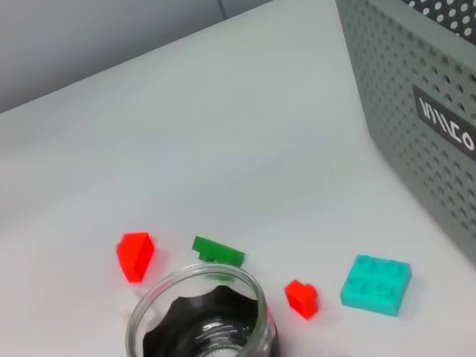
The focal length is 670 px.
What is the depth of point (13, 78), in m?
0.747
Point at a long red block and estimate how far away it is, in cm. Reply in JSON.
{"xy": [135, 250], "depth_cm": 45.7}
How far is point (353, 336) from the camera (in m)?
0.370
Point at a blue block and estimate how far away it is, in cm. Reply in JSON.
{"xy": [375, 283], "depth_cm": 38.2}
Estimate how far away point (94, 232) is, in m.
0.514
